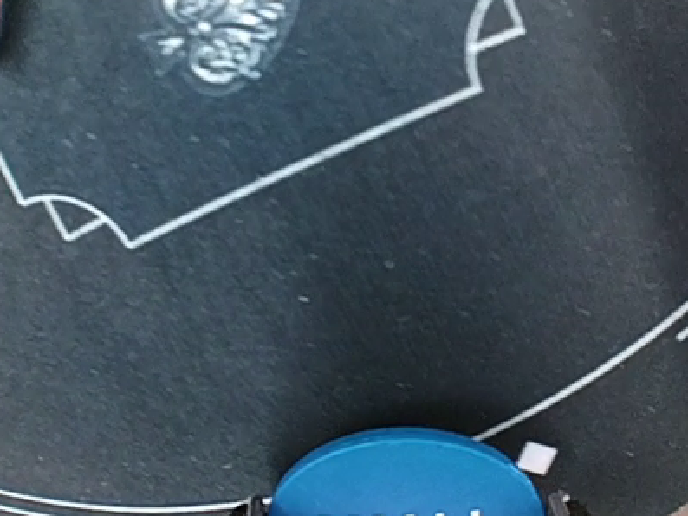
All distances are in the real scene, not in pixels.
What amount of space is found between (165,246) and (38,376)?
1.51 inches

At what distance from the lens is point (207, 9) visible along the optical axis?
7.6 centimetres

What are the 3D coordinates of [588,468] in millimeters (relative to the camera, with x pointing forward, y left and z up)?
(106, -48, -43)

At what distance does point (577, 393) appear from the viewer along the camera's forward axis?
0.325ft

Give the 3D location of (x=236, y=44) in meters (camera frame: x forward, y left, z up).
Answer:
(0.078, 0.015, 0.030)

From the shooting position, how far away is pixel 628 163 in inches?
3.31

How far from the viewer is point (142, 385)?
3.85 inches

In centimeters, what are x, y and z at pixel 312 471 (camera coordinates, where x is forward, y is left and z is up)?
(8.7, 0.5, -3.3)

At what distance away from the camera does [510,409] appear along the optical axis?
100mm

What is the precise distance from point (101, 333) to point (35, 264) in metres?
0.016

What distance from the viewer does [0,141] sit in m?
0.082

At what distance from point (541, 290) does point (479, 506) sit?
0.036m

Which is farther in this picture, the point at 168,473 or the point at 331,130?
the point at 168,473

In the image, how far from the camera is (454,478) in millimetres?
84

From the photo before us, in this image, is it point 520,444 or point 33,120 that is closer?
point 33,120

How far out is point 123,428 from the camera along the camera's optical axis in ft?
0.332

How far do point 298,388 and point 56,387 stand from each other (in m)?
0.045

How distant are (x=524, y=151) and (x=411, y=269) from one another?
25 millimetres

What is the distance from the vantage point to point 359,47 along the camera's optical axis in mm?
78
